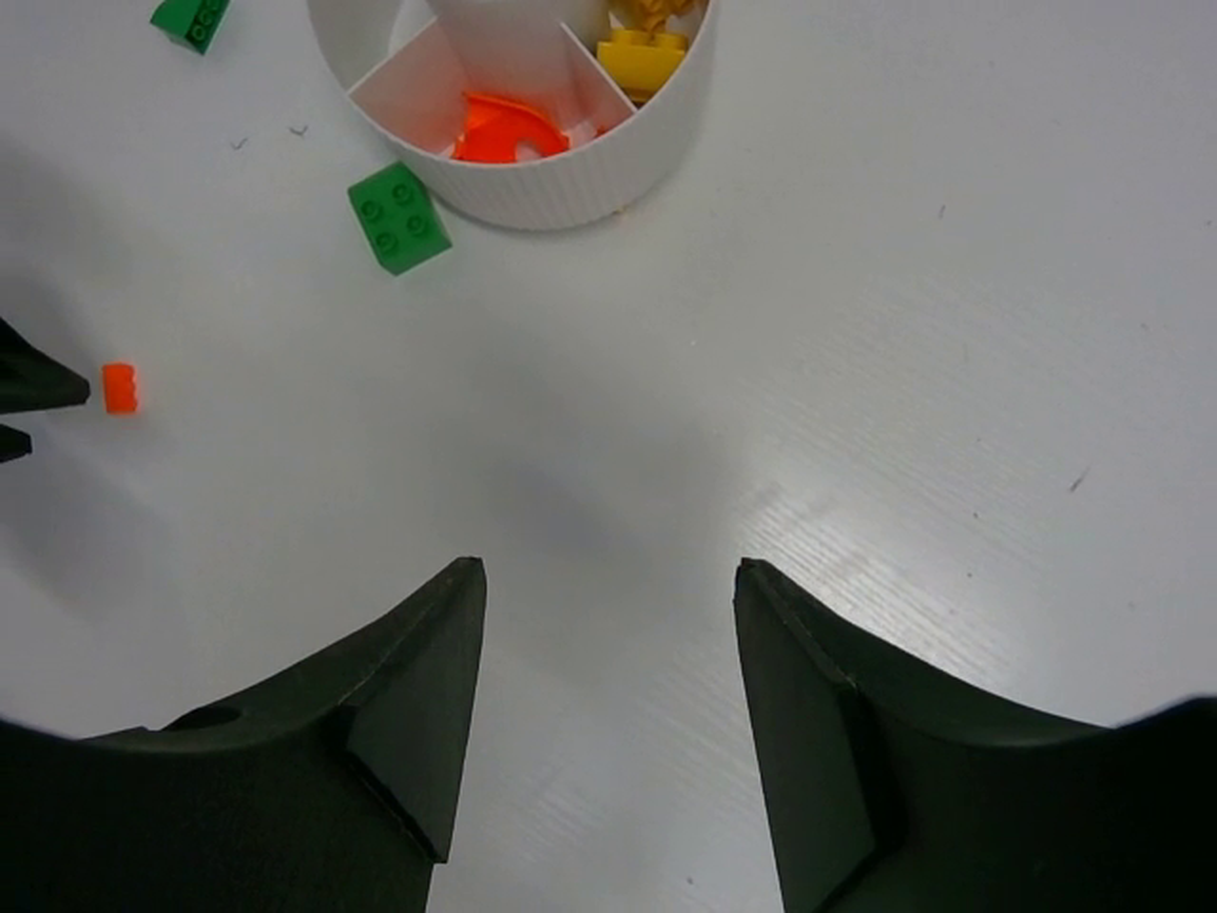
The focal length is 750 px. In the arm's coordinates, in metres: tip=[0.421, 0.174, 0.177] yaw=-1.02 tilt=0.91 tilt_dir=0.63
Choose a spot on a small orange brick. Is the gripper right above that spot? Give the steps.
Small orange brick: at (116, 375)
Going straight down, the gripper lands at: (656, 535)
Error right in the picture: about -0.262 m
Error up in the picture: about 0.079 m
Picture right, in the arm's axes = (cos(yaw), sin(yaw)) = (cos(-1.02), sin(-1.02)) = (0.523, -0.852)
Picture up, in the arm's axes = (-sin(yaw), cos(yaw)) = (0.852, 0.523)
Move = error right * picture right + error up * picture up = -0.262 * (0.523, -0.852) + 0.079 * (0.852, 0.523) = (-0.070, 0.265) m
New position = tip + move = (0.421, 0.174) + (-0.070, 0.265) = (0.351, 0.439) m
Distance to move = sqrt((-0.070)^2 + 0.265^2) = 0.274 m
Lined up (within 0.02 m)? 0.274 >= 0.02, so no
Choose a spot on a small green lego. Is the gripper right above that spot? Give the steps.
Small green lego: at (400, 219)
Going straight down, the gripper lands at: (656, 535)
Error right in the picture: about -0.114 m
Error up in the picture: about 0.144 m
Picture right, in the arm's axes = (cos(yaw), sin(yaw)) = (cos(-1.02), sin(-1.02)) = (0.523, -0.852)
Picture up, in the arm's axes = (-sin(yaw), cos(yaw)) = (0.852, 0.523)
Move = error right * picture right + error up * picture up = -0.114 * (0.523, -0.852) + 0.144 * (0.852, 0.523) = (0.063, 0.172) m
New position = tip + move = (0.421, 0.174) + (0.063, 0.172) = (0.484, 0.346) m
Distance to move = sqrt(0.063^2 + 0.172^2) = 0.183 m
Lined up (within 0.02 m)? 0.183 >= 0.02, so no
